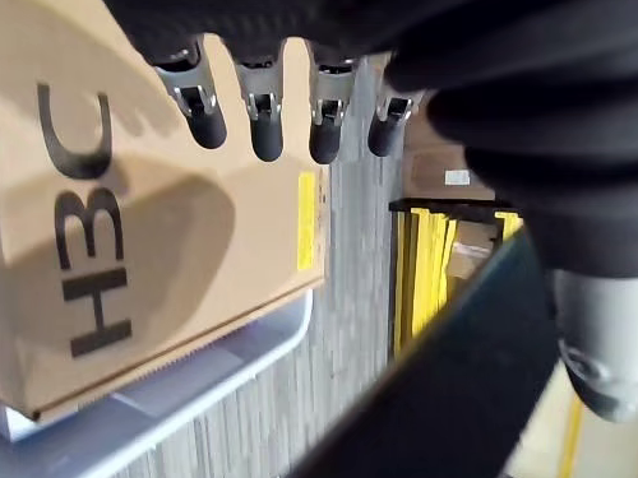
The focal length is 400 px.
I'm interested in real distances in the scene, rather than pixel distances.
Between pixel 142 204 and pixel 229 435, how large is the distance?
1.114 meters

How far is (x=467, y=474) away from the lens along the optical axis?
5.32 inches

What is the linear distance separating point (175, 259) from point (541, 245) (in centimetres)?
26.6

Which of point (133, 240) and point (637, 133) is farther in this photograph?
point (133, 240)

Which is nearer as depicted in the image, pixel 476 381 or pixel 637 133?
pixel 637 133

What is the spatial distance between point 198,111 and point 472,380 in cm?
15.0

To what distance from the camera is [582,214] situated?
0.090 meters

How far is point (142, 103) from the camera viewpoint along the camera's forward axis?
10.81 inches

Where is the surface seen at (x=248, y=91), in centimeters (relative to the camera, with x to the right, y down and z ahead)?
(-2.5, -5.1, 13.8)

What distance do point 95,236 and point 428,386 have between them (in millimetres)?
223

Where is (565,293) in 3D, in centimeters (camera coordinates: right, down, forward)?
(7.4, 1.7, 12.2)

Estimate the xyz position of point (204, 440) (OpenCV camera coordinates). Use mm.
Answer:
(-326, 574, 1107)

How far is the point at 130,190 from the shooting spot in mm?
273

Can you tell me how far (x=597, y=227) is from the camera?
9.2cm

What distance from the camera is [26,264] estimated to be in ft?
0.748

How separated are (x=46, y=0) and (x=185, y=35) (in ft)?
0.664

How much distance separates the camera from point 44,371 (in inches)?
9.47

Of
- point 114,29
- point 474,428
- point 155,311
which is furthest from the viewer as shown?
point 155,311

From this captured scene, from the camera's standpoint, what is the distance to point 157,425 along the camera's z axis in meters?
0.369

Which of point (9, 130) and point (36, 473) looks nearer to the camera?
point (9, 130)

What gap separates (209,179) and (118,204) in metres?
0.085

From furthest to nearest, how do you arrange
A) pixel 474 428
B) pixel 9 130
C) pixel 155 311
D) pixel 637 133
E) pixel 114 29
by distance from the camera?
pixel 155 311 → pixel 114 29 → pixel 9 130 → pixel 474 428 → pixel 637 133

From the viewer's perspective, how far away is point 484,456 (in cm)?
14.2
